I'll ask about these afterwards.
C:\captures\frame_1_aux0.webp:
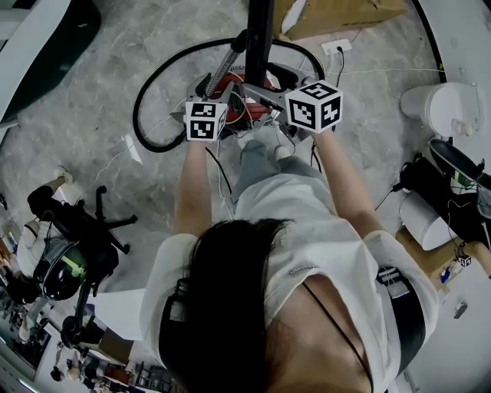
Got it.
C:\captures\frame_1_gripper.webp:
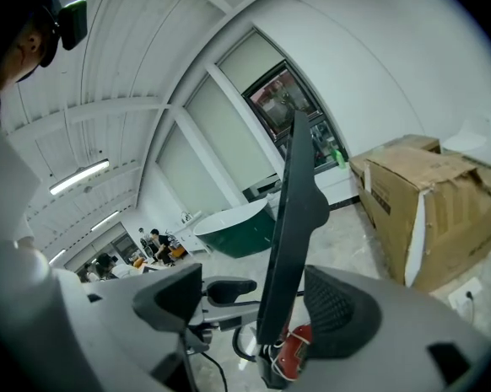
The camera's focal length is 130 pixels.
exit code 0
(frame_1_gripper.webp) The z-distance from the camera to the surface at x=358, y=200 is 1.17 meters.
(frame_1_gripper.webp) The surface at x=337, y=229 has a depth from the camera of 1.07 meters.
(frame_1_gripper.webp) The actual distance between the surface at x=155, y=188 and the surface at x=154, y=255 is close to 2.04 meters.
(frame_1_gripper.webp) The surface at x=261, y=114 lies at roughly 1.57 meters from the camera.
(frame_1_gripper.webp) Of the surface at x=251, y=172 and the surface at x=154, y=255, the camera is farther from the surface at x=154, y=255.
